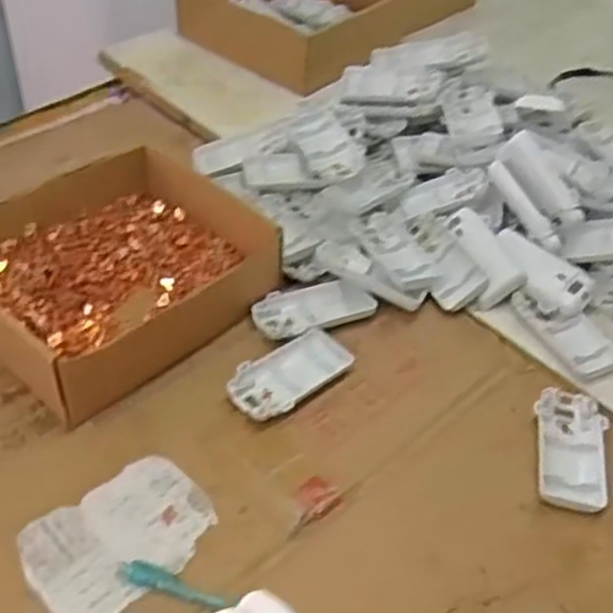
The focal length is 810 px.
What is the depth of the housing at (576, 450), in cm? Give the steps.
Endpoints: (570, 392), (570, 510)
Actual span ≈ 8.5 cm
Span in pixels = 510 - 392 = 118 px
Distance = focal length × actual span / span in pixels = 810 × 8.5 / 118 = 58.3 cm
